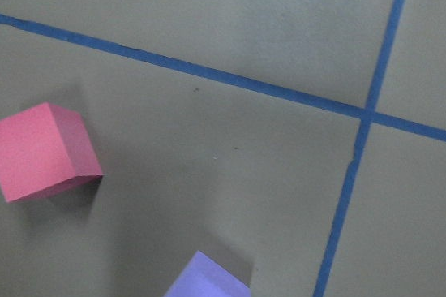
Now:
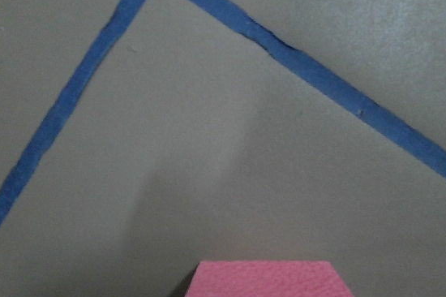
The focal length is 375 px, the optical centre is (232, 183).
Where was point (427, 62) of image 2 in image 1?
[90, 9]
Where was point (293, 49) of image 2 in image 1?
[30, 25]
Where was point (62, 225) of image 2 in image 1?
out of view
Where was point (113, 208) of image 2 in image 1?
out of view
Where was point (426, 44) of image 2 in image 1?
[86, 2]
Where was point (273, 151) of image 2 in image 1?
[38, 72]
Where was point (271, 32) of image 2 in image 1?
[18, 21]
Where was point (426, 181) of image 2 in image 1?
[110, 61]
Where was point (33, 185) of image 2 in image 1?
out of view
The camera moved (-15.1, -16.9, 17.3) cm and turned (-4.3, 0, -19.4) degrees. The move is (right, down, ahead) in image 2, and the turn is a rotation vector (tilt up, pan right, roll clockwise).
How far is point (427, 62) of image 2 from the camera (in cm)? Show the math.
In image 1: (90, 9)
Lens distortion: small
Corrected for the turn = (90, 9) rotated by (4.3, 0, 19.4) degrees = (157, -66)
Disparity in x = 157 - 427 = -270 px
Pixels from centre = 157 - 232 = -75 px
Depth = (focal length * move right - pixels from centre * move ahead) / disparity = (375 * (-15.1) - (-75) * 17.3) / (-270) = (-5662.5 - (-1297.5)) / (-270) = -4365 / (-270) = 16.2 cm
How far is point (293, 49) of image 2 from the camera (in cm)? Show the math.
In image 1: (30, 25)
Lens distortion: small
Corrected for the turn = (30, 25) rotated by (4.3, 0, 19.4) degrees = (93, -70)
Disparity in x = 93 - 293 = -200 px
Pixels from centre = 93 - 232 = -139 px
Depth = (focal length * move right - pixels from centre * move ahead) / disparity = (375 * (-15.1) - (-139) * 17.3) / (-200) = (-5662.5 - (-2404.7)) / (-200) = -3257.8 / (-200) = 16.3 cm
